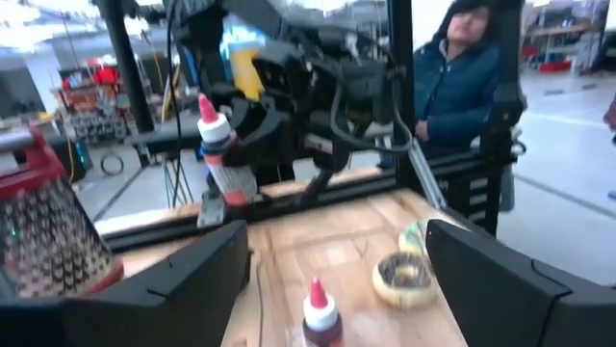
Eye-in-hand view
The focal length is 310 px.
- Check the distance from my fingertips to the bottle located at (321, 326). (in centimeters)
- 17.7 centimeters
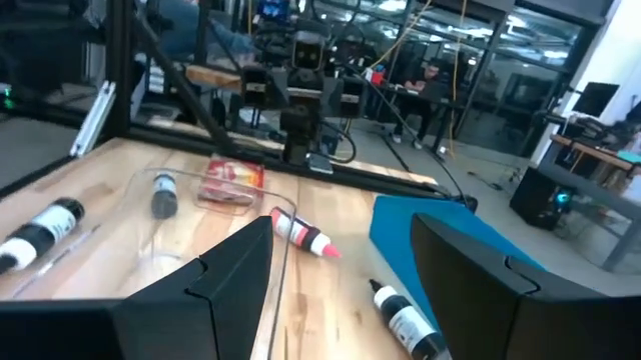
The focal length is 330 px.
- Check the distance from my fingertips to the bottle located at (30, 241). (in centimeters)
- 35.7 centimeters
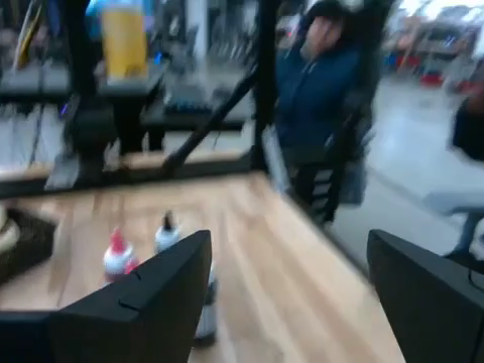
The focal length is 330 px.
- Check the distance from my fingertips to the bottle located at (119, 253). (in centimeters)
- 27.4 centimeters
